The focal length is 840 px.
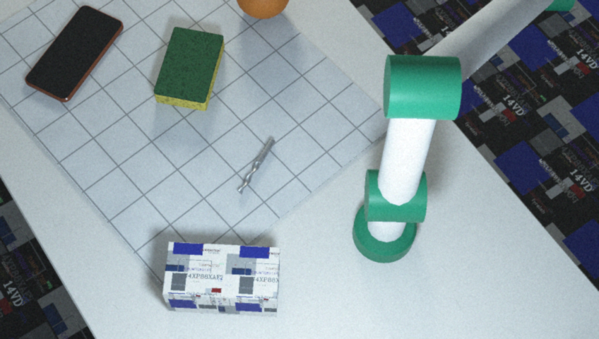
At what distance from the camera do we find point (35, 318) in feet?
5.382

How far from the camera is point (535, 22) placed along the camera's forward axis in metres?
1.975

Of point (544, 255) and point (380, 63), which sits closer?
point (544, 255)

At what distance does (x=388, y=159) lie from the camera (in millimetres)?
862

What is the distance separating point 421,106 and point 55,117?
561mm

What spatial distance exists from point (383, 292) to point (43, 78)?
20.95 inches

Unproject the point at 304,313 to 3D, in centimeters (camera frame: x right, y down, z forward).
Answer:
(0.5, 17.2, 101.1)

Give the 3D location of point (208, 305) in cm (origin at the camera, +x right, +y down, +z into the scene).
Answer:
(-10.5, 15.7, 97.4)

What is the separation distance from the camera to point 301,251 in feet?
3.429

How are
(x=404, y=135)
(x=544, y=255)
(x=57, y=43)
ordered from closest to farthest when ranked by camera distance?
(x=404, y=135) → (x=544, y=255) → (x=57, y=43)

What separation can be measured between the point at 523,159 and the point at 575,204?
14.3 cm

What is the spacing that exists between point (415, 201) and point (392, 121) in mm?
138

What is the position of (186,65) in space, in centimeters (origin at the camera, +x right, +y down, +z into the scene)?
(-15.1, -13.9, 112.3)

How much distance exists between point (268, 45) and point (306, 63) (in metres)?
0.061

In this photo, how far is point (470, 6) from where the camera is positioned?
1990mm

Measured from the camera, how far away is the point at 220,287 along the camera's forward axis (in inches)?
37.26

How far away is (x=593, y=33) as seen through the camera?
196.5 centimetres

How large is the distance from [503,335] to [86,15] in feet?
2.299

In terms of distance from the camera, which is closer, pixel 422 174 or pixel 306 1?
pixel 422 174

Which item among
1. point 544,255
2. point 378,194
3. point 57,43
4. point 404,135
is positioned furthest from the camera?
point 57,43

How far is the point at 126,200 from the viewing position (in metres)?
1.066

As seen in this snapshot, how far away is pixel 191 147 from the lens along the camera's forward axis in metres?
1.101
